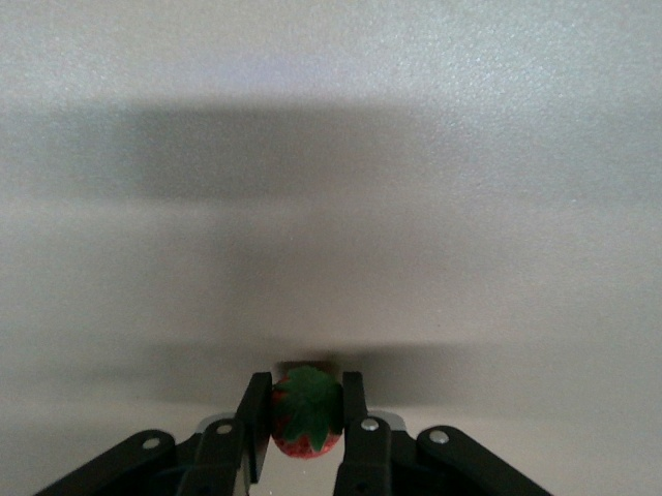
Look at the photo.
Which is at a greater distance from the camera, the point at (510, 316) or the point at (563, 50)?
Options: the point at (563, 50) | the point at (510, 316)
the point at (510, 316)
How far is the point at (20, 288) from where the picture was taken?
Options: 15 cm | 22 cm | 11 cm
15 cm
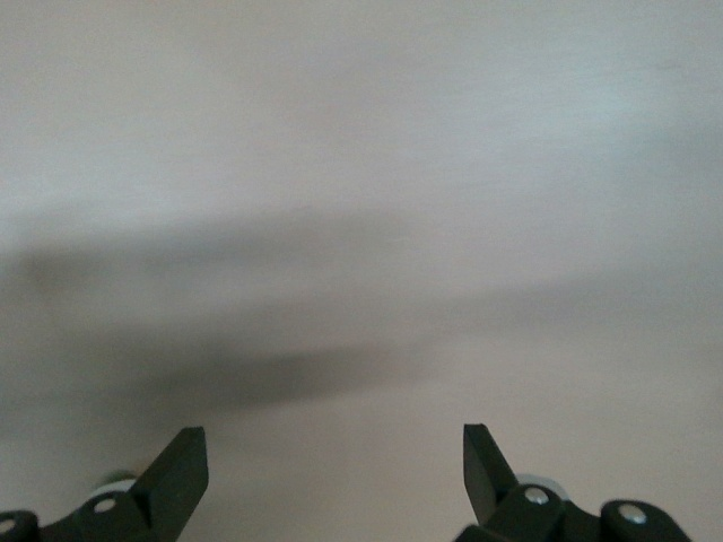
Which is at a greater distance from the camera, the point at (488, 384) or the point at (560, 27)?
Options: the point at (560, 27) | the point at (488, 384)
the point at (488, 384)
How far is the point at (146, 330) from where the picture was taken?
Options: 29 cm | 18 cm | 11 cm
29 cm
